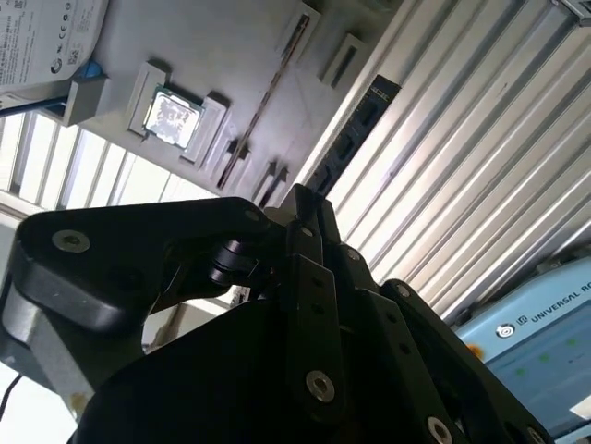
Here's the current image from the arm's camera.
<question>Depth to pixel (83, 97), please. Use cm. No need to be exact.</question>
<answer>25 centimeters</answer>
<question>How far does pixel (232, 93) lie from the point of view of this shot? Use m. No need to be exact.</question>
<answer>0.27 meters</answer>
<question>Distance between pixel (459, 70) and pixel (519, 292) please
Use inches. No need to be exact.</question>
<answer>8 inches</answer>
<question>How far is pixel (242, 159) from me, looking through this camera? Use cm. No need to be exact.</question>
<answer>28 centimeters</answer>
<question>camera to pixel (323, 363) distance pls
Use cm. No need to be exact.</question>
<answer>7 centimeters</answer>
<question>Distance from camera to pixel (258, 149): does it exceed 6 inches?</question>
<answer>yes</answer>
